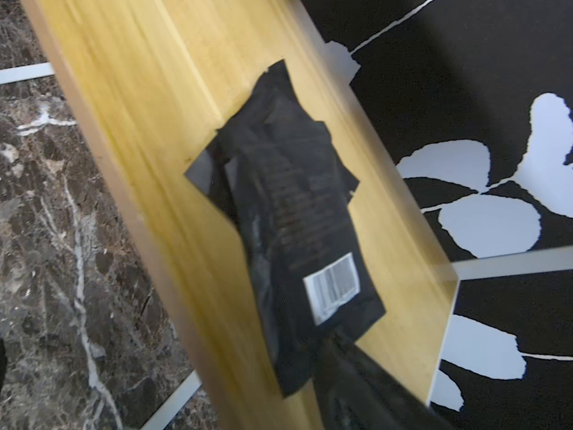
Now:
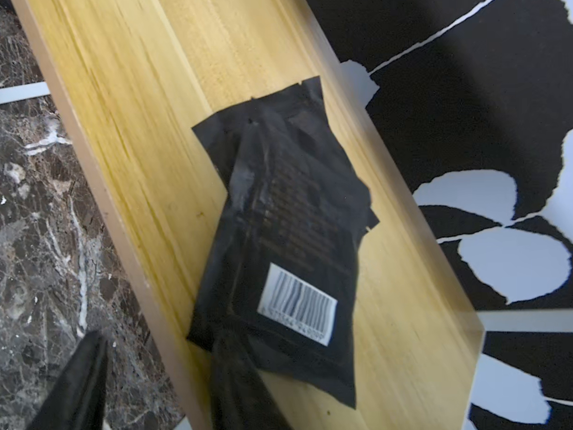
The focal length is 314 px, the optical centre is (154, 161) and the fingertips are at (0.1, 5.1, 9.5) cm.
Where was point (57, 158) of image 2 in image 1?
[49, 138]
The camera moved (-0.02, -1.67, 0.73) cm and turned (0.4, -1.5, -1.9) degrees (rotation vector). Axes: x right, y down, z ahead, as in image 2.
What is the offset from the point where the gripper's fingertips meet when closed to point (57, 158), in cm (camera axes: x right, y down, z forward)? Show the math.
Same point in image 1: (49, 138)
Lens distortion: small, but non-square pixels can throw off triangulation
Depth ≈ 26.5 cm
Right of the camera = (x - centre x) · depth / focal length = (57 - 154) · 26.5 / 314 = -8.2 cm
Down from the camera = (y - centre y) · depth / focal length = (158 - 161) · 26.5 / 314 = -0.3 cm
Offset = (right, down, depth) - fingertips = (-8.2, -0.3, 26.5) - (0.1, 5.1, 9.5) = (-8.3, -5.4, 17.0) cm
If I closed now, would that point be between the fingertips? no
